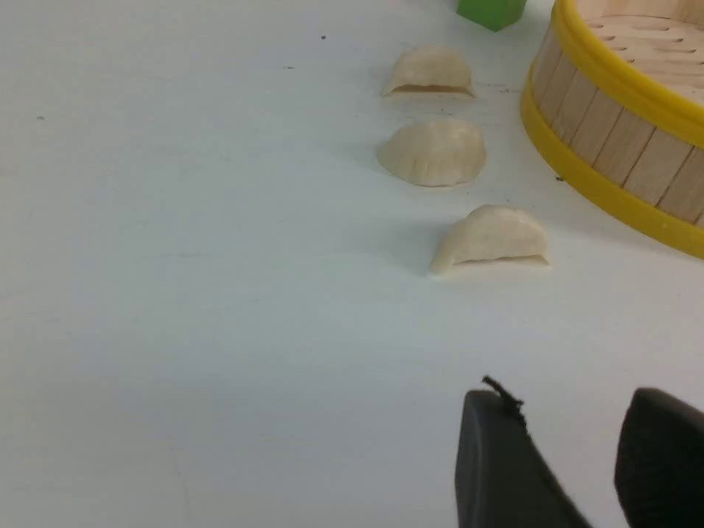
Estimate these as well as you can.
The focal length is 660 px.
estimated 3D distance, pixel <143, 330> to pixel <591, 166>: 0.239m
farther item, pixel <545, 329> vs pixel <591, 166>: pixel <591, 166>
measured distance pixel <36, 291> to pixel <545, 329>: 0.209m
